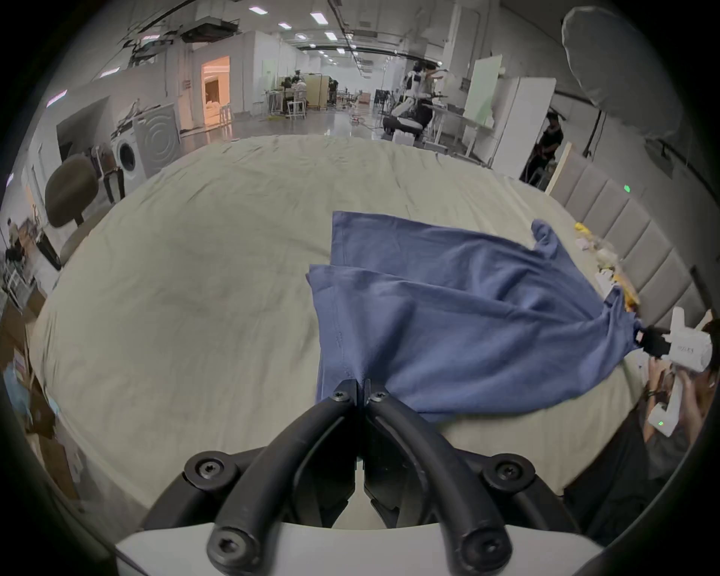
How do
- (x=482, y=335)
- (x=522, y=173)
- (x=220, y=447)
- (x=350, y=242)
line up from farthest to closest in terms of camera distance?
1. (x=522, y=173)
2. (x=350, y=242)
3. (x=482, y=335)
4. (x=220, y=447)

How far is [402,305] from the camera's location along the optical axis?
21.3 cm

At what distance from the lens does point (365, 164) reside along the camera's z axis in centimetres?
53.2

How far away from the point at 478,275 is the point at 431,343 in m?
0.148

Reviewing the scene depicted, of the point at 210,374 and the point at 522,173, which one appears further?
the point at 522,173

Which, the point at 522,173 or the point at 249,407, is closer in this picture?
the point at 249,407

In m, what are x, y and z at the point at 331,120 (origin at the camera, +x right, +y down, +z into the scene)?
(-0.662, -3.846, 3.850)

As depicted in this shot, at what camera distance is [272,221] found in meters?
0.317

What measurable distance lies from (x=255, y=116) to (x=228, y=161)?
6106mm

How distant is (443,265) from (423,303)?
9.3 cm

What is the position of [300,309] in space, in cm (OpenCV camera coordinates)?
(-6.5, 2.3, 22.6)

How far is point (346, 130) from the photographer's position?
323.3 cm

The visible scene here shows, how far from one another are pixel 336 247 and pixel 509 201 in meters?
0.662

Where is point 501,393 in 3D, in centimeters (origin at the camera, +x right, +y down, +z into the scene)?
(14.3, 10.7, 17.0)

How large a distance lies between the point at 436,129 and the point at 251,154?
13.721ft

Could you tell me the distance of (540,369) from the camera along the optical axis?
7.22 inches

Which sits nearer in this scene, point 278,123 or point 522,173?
point 522,173

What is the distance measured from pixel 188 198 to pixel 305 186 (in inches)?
11.19

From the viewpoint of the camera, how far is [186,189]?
387 mm

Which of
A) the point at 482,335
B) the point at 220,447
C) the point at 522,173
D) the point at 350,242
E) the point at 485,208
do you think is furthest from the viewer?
the point at 522,173

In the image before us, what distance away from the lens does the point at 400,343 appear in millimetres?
196

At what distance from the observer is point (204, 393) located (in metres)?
0.153

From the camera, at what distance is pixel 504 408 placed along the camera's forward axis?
16.5 centimetres
